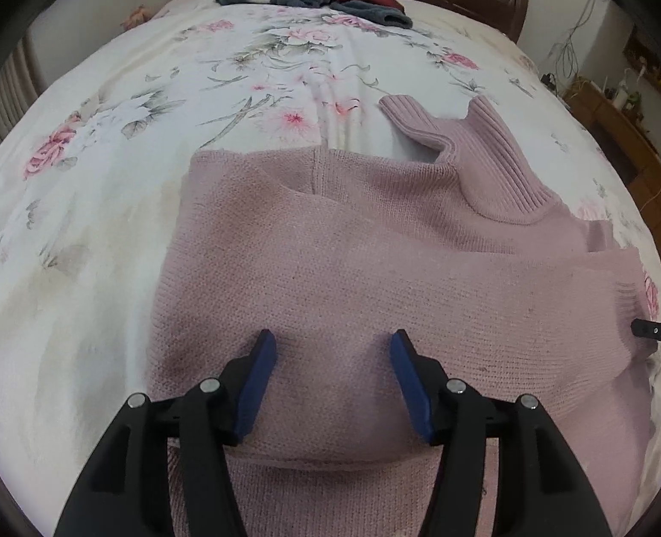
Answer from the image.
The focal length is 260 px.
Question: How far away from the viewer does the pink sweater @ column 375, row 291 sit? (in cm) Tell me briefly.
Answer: Looks like 12.8cm.

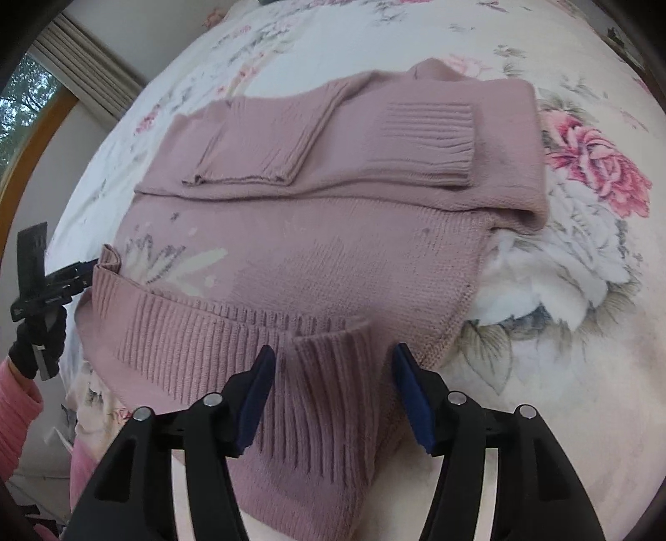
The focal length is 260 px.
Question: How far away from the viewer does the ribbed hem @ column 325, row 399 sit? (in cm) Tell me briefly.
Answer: Looks like 11.8cm.

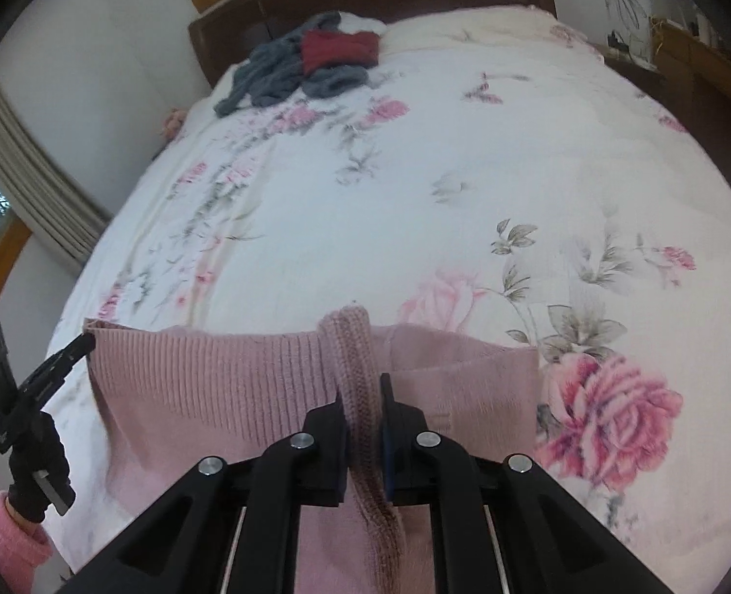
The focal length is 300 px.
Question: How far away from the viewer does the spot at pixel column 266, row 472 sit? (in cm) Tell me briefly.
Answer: Looks like 6.6cm.

